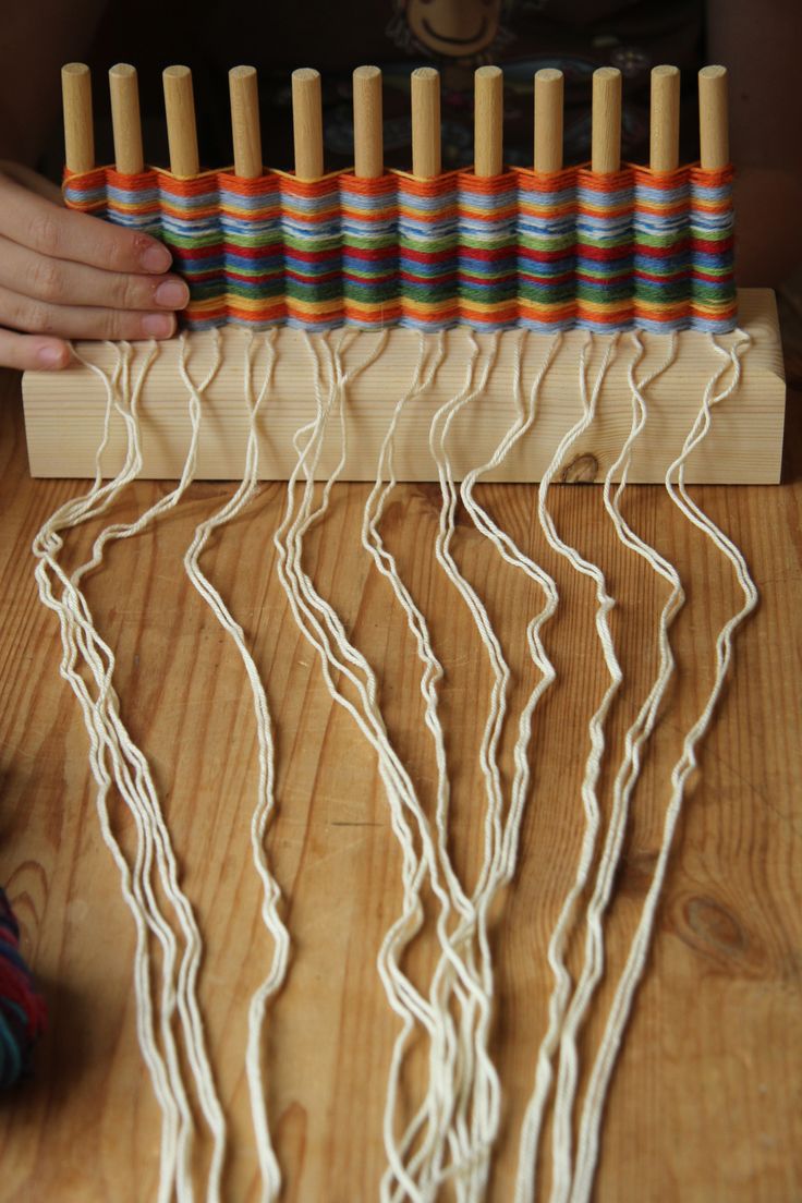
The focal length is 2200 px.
[request] distance the wooden dowel peg at x=245, y=122 and the row of wooden pegs at x=374, y=120
[A] 2.3 cm
[B] 4.7 cm
[reply] B
[request] Which is of larger size, the wooden base block or the row of wooden pegs?
[A] the row of wooden pegs
[B] the wooden base block
[reply] B
[request] how long the woven fabric at x=439, y=247 in real life
[A] 52.2 cm
[B] 24.6 cm
[reply] B
